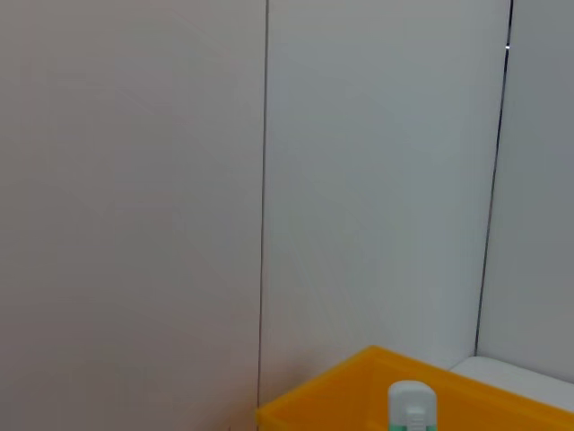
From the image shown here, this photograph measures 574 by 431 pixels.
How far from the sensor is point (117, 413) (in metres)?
0.319

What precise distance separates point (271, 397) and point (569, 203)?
40.7cm

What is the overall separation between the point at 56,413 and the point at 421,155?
15.08 inches

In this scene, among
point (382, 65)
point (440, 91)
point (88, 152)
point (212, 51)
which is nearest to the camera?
point (88, 152)

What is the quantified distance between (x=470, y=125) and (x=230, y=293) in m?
0.356

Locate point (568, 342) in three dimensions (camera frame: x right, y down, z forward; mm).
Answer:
(327, 142, 628)

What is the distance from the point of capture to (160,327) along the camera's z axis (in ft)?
1.095

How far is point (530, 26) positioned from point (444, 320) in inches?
13.36

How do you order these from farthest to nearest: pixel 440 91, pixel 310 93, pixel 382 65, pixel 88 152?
pixel 440 91 → pixel 382 65 → pixel 310 93 → pixel 88 152

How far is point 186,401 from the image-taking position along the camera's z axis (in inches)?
14.08

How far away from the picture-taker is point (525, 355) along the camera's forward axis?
2.170ft

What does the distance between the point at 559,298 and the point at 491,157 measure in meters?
0.178

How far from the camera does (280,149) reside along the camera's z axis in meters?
0.385

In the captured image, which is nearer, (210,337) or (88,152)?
(88,152)

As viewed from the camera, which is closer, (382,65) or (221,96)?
(221,96)

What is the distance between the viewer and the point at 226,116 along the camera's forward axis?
1.133 feet

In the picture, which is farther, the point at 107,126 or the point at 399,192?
the point at 399,192

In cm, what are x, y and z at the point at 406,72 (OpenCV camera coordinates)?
(11.1, -12.9, 48.4)

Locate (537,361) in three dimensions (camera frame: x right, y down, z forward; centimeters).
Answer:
(30.4, 17.0, 65.3)

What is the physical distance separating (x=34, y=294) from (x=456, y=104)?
0.445 m

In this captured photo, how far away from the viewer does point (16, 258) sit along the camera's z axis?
263 mm

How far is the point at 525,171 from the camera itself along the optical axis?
63.3 centimetres

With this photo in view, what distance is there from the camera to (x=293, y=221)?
408mm
